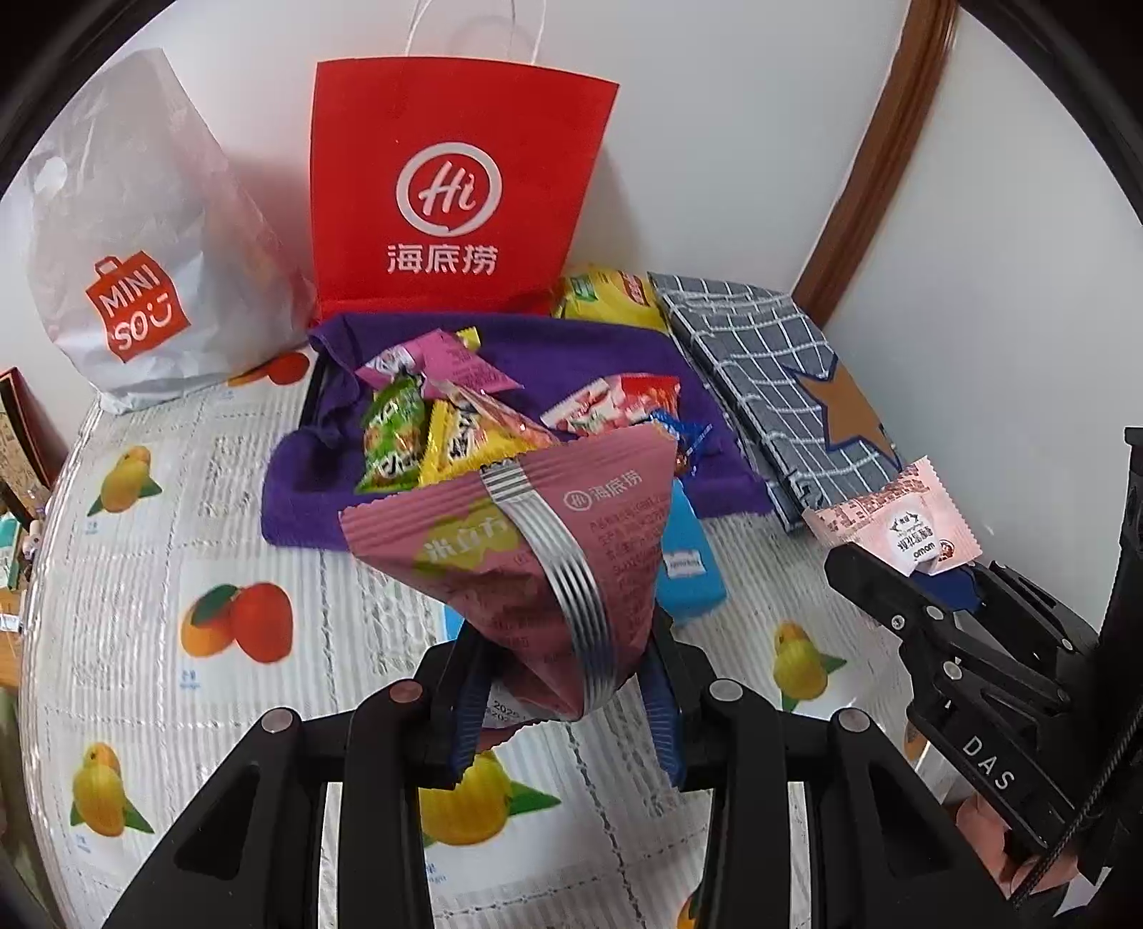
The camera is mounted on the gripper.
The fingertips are 5 in off the table.
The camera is 10 in above the table.
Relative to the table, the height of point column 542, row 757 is 0 in.
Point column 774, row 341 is 2 in above the table.
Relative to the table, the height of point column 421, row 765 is 6 in.
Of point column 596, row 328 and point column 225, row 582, point column 225, row 582 is lower.
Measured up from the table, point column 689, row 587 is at 2 in.
